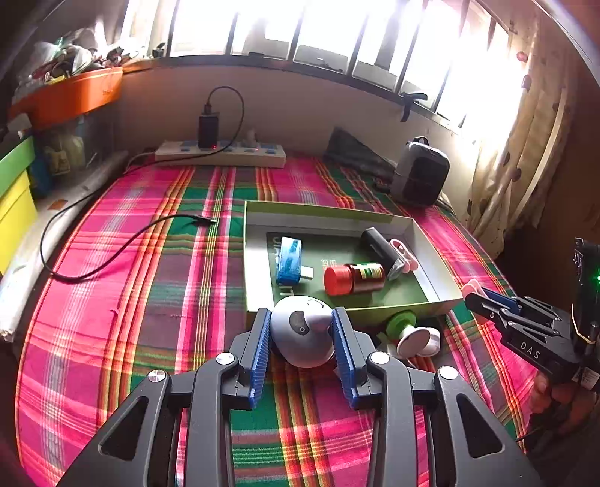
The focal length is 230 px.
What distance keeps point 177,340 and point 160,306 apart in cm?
3.8

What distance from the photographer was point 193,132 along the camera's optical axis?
42.9 cm

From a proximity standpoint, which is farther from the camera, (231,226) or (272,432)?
(231,226)

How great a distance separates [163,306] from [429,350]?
24.9 cm

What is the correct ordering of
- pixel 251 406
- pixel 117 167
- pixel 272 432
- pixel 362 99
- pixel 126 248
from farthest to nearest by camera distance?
pixel 362 99, pixel 117 167, pixel 126 248, pixel 272 432, pixel 251 406

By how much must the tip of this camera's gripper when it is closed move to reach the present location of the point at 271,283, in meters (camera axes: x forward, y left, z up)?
(0.091, 0.027, 0.007)

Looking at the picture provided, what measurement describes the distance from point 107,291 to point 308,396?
0.209m

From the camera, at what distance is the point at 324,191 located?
390 mm

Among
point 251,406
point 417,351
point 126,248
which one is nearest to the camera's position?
point 251,406

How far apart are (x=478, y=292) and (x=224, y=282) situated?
26.4 cm

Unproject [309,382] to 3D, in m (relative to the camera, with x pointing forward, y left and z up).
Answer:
(0.161, -0.008, -0.100)

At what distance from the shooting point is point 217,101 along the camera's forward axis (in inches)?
15.64

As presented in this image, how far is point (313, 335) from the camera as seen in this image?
11.4 centimetres

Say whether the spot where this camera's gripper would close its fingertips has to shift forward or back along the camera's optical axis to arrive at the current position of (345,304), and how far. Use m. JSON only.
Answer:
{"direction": "forward", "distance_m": 0.092}

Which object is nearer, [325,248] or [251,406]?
[251,406]

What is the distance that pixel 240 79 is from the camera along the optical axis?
0.378 metres

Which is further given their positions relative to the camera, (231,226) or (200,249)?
(231,226)

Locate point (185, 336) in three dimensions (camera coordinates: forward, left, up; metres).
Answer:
(0.164, 0.094, -0.067)

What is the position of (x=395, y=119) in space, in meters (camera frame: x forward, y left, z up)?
(0.489, -0.250, 0.352)

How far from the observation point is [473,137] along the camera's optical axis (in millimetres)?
541

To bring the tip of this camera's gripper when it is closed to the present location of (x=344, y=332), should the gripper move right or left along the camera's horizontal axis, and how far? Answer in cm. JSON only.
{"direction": "right", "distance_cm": 2.0}

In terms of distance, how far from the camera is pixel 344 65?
15.91 inches

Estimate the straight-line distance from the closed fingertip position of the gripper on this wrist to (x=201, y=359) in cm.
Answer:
9.2

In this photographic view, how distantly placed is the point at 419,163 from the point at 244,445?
1.581 feet

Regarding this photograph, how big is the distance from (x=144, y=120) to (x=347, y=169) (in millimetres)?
498

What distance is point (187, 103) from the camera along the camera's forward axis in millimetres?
381

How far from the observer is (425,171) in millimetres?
385
